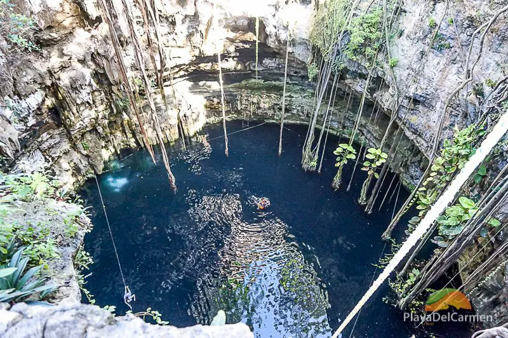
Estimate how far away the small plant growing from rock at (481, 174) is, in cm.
441.6
